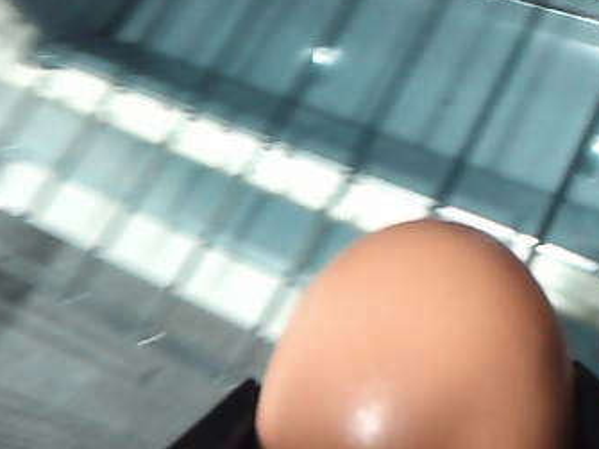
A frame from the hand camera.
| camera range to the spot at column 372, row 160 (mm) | 250 |
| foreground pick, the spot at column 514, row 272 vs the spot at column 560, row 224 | spot at column 514, row 272 |
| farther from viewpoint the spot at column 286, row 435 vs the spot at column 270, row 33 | spot at column 270, row 33 |
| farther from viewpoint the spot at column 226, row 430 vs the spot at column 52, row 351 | spot at column 52, row 351 |
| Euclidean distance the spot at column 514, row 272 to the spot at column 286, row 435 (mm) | 35 |
